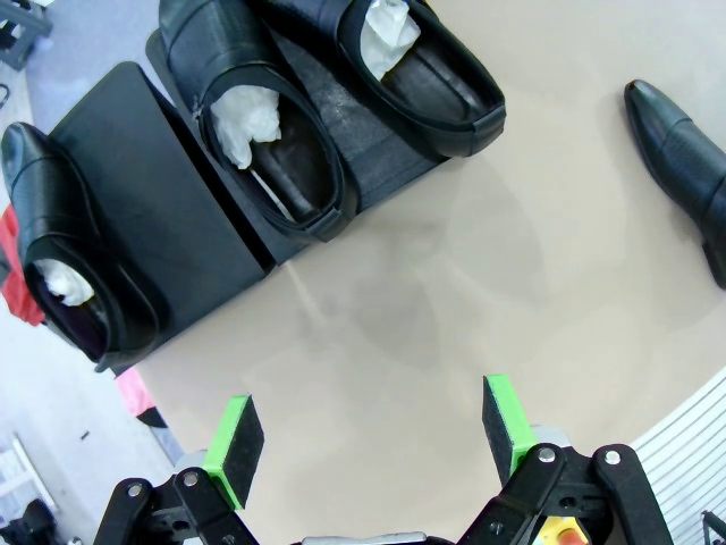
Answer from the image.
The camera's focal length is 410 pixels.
The estimated depth of the stand at <187, 193> from the camera is 33.4 centimetres.
Between pixel <627, 435> and pixel <711, 234>, the one closer to the camera is pixel <711, 234>.
Of pixel <483, 70> and pixel <404, 497>, the one farther from the camera is pixel <404, 497>.
From the lens, pixel <492, 293> is about 39.4 centimetres away.
Looking at pixel <303, 144> and pixel <76, 475>, the one further back is pixel <76, 475>.
The vector from pixel <76, 475> to the stand at <187, 193> has a length of 205.9 centimetres.
